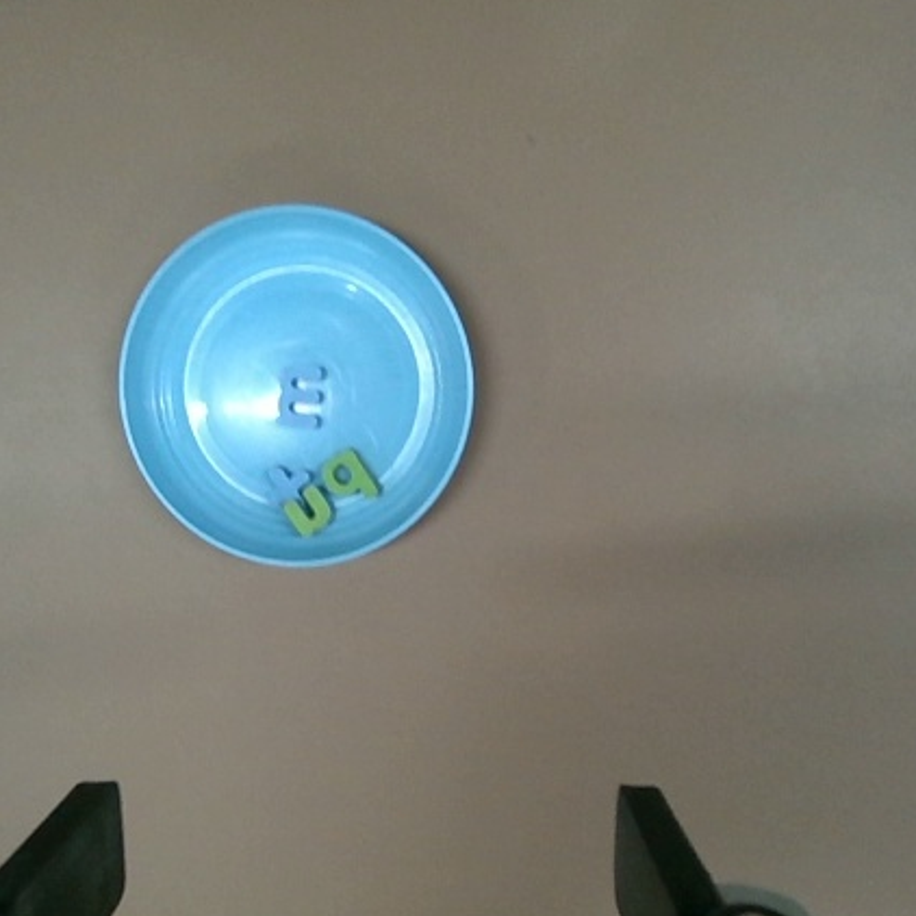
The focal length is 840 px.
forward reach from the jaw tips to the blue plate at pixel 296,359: 33.6 cm
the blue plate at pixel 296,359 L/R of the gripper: left
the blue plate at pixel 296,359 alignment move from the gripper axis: left by 6.3 cm; up by 12.4 cm
